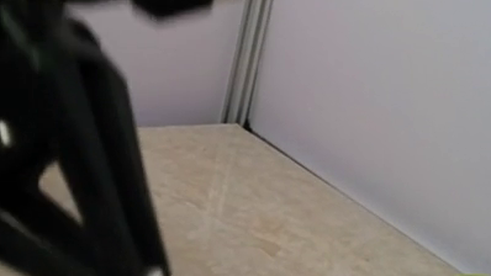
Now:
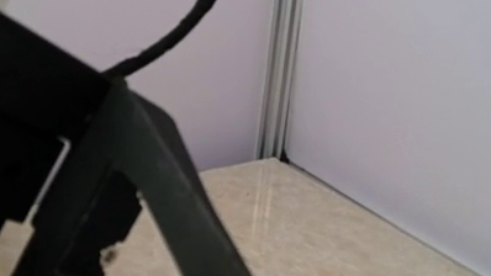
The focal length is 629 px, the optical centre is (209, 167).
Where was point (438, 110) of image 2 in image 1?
[395, 82]
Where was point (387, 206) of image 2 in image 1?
[340, 176]
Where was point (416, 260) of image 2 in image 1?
[358, 222]
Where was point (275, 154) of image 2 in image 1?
[239, 121]
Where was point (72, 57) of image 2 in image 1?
moved
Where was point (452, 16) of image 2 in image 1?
out of view
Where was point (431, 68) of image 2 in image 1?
[391, 42]
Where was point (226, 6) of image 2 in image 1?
out of view
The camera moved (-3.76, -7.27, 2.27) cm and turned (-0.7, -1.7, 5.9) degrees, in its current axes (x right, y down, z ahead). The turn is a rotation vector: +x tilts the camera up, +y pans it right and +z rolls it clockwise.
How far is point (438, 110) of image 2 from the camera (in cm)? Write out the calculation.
Same point in image 1: (395, 82)
Lens distortion: too large to triangulate
Depth ≈ 76.1 cm
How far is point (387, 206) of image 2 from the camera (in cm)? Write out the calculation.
Same point in image 1: (340, 176)
Lens distortion: small
With the camera's turn undone = (340, 176) rotated by (0.7, 1.7, -5.9) degrees = (359, 154)
Disparity in y = 154 - 206 = -52 px
Pixels from centre = 154 - 167 = -13 px
Depth = (focal length × move down - pixels from centre × move ahead) / disparity = (629 × (-7.27) - (-13) × 2.27) / (-52) = (-4572.83 - (-29.51)) / (-52) = -4543.32 / (-52) = 87.4 cm
